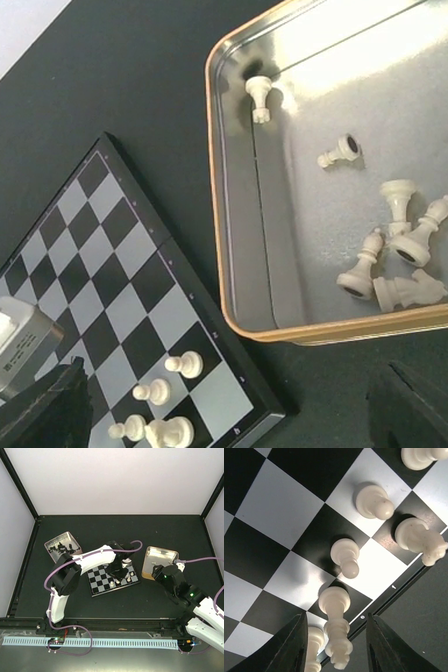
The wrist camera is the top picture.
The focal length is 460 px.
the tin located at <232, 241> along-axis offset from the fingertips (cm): 14.9
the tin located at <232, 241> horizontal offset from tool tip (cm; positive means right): +0.4
